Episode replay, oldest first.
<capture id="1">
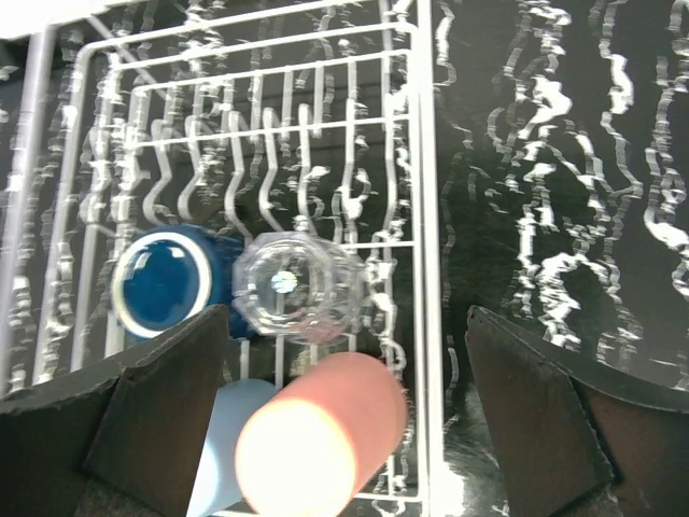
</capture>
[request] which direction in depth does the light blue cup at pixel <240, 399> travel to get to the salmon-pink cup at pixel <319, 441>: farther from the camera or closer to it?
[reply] Closer
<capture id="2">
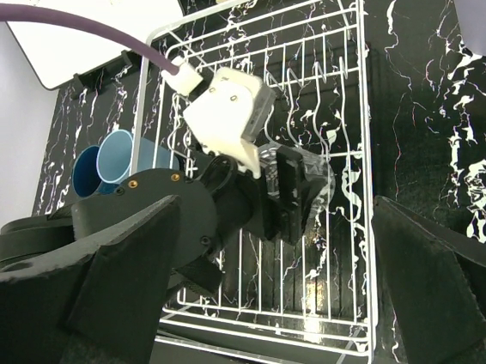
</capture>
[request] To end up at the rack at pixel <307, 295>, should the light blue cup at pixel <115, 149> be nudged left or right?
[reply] Right
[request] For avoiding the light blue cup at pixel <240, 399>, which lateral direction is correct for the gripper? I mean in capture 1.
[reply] Right
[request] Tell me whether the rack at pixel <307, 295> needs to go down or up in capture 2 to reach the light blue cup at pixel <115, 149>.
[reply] Up
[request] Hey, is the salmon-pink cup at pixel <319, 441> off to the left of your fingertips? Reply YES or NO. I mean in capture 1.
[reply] YES
